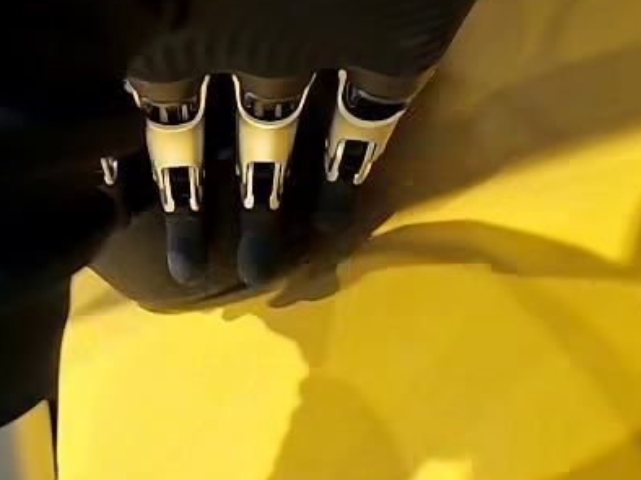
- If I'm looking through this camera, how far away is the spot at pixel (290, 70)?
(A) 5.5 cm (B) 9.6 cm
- (B)
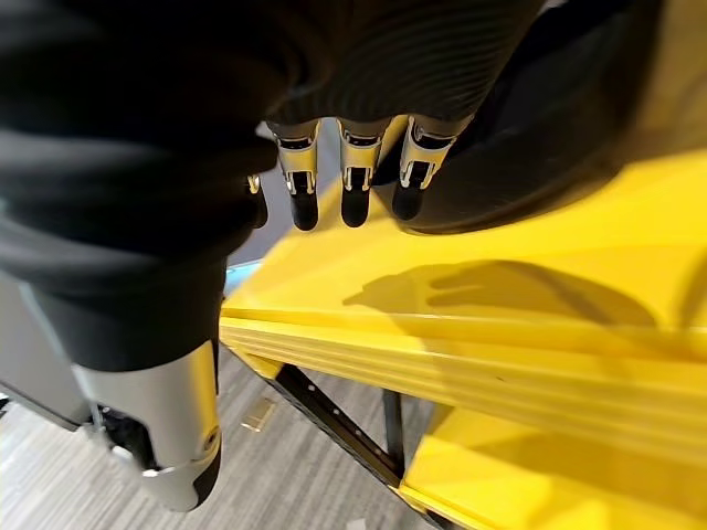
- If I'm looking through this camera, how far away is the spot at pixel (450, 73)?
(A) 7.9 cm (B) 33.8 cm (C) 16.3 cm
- (A)
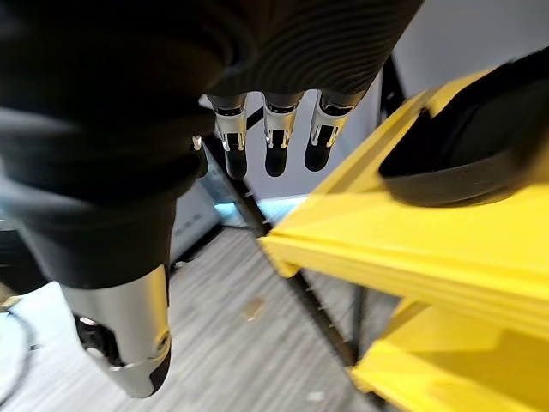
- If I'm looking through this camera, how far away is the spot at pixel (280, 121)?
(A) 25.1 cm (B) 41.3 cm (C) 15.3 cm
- (C)
